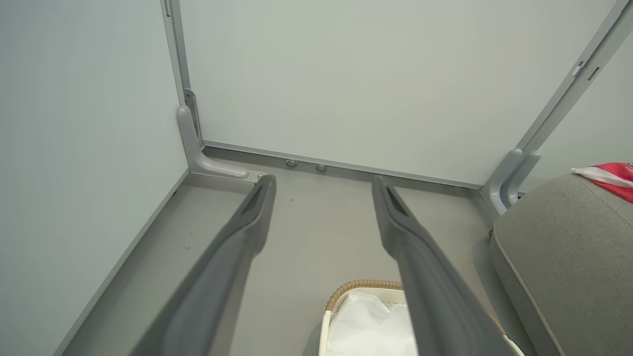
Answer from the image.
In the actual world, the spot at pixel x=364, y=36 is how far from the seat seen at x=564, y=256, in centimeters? 61.7 centimeters.
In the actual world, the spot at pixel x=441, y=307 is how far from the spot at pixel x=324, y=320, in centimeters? 33.3 centimeters.
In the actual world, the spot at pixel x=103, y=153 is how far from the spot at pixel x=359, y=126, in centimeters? 59.0 centimeters.
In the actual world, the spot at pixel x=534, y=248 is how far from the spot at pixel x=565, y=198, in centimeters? 11.8 centimeters.
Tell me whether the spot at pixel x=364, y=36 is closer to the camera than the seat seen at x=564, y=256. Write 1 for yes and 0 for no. 0
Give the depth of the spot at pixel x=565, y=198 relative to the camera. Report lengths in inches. 17.9 inches.
